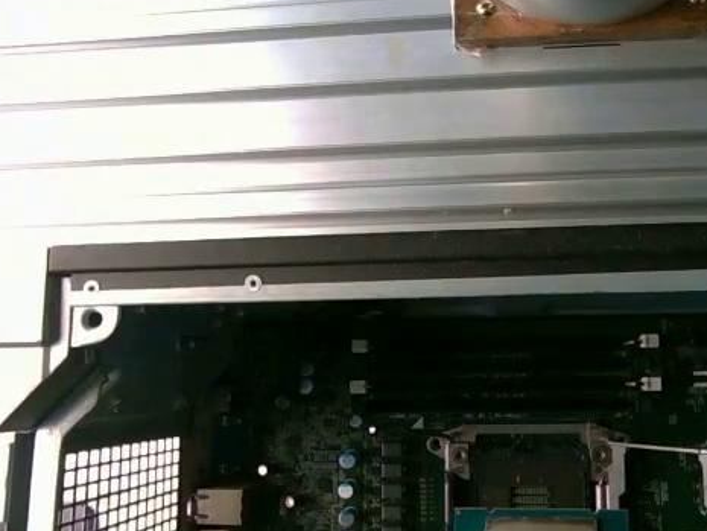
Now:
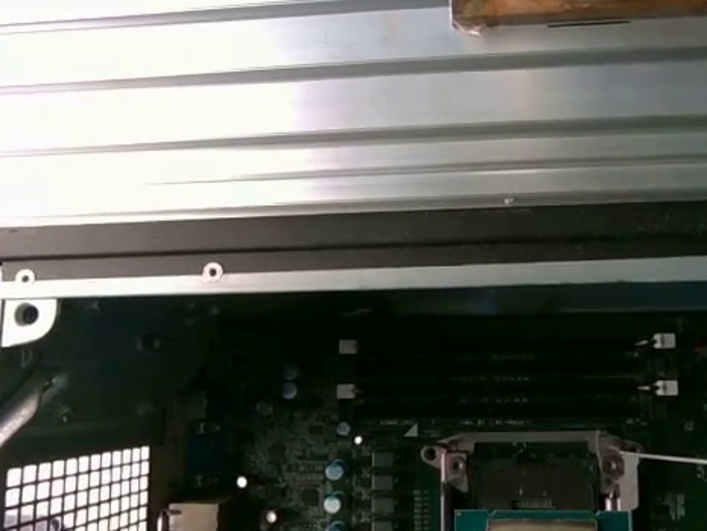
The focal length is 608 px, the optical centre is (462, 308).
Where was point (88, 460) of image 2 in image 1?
[129, 448]
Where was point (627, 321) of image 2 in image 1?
[615, 323]
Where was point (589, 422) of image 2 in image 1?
[580, 415]
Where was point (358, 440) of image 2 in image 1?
[371, 430]
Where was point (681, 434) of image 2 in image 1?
[666, 426]
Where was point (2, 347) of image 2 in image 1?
[71, 347]
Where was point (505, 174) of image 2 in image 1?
[504, 186]
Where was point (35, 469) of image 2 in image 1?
[87, 455]
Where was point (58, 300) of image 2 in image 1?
[119, 307]
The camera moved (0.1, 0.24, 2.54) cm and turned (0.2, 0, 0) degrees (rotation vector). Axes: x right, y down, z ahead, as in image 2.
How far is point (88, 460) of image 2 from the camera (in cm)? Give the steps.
Same point in image 1: (129, 448)
Lens distortion: small
Corrected for the turn = (129, 448) rotated by (-0.2, 0, 0) degrees = (129, 450)
Shift in x = 129 - 88 = 41 px
Pixels from centre = 129 - 462 = -333 px
Depth = (focal length * move right - pixels from centre * move ahead) / shift = (608 * 0.1 - (-333) * 2.54) / 41 = (60.8 - (-845.82)) / 41 = 906.62 / 41 = 22.1 cm
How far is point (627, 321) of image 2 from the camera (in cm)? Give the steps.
Same point in image 1: (615, 323)
Lens distortion: small
Corrected for the turn = (615, 323) rotated by (-0.2, 0, 0) degrees = (615, 325)
Shift in x = 615 - 627 = -12 px
Pixels from centre = 615 - 462 = 153 px
Depth = (focal length * move right - pixels from centre * move ahead) / shift = (608 * 0.1 - 153 * 2.54) / (-12) = (60.8 - 388.62) / (-12) = -327.82 / (-12) = 27.3 cm
